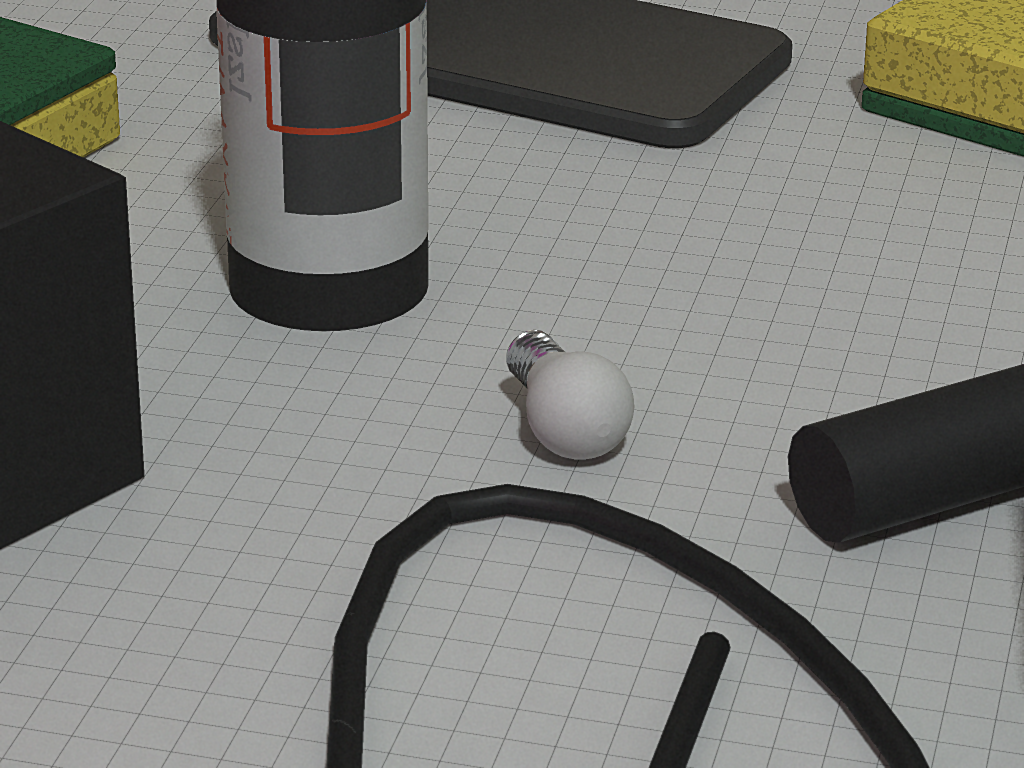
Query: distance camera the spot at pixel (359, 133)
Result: 68.4 cm
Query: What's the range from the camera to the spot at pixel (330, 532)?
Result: 63.0 cm
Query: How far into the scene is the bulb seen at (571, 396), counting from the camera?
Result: 64.2 cm
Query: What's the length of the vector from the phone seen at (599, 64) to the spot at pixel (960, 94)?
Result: 9.8 cm
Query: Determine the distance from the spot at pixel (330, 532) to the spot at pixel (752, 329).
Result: 13.0 cm
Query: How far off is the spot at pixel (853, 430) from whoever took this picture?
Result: 61.7 cm
